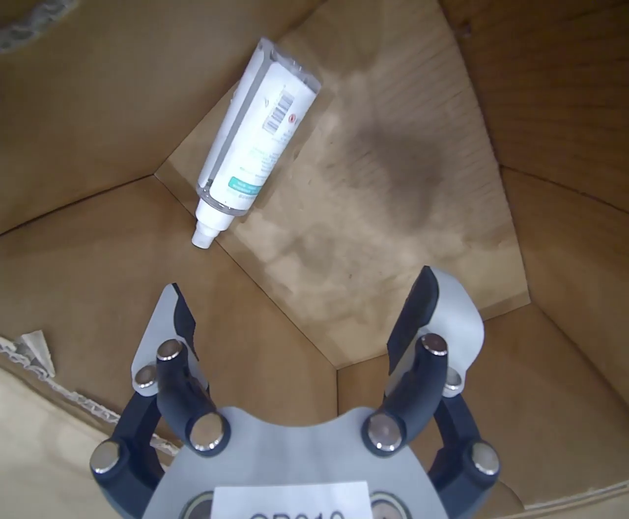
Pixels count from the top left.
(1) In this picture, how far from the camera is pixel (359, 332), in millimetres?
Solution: 267
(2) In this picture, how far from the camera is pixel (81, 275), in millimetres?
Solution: 132
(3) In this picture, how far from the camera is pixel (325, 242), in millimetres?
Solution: 212
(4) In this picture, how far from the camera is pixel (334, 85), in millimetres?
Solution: 147
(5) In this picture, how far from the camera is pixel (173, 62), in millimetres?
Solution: 97
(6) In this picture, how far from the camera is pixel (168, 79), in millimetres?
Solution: 106
